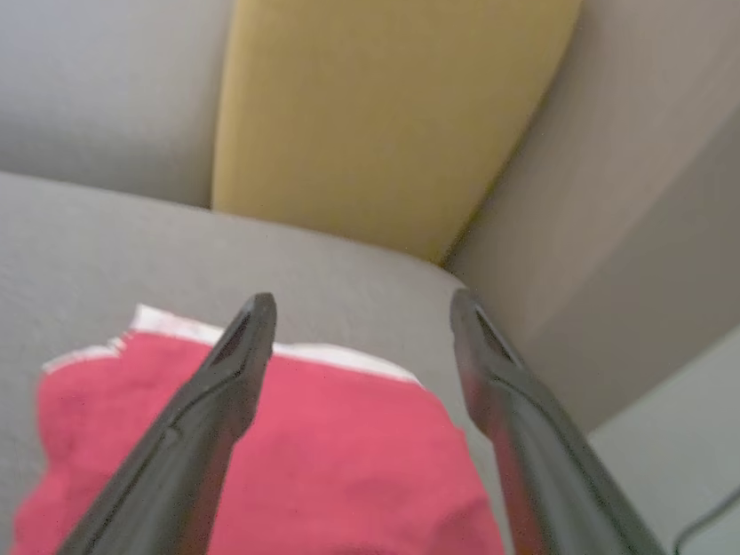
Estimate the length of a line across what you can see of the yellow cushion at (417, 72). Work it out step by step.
Physical size ~ 29.6 cm
Edges: (230, 39), (541, 95)
Apparent size = sqrt((541 - 230)**2 + (95 - 39)**2) = 316 px
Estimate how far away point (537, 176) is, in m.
0.452
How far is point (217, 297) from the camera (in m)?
0.314
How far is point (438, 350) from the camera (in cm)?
35.4
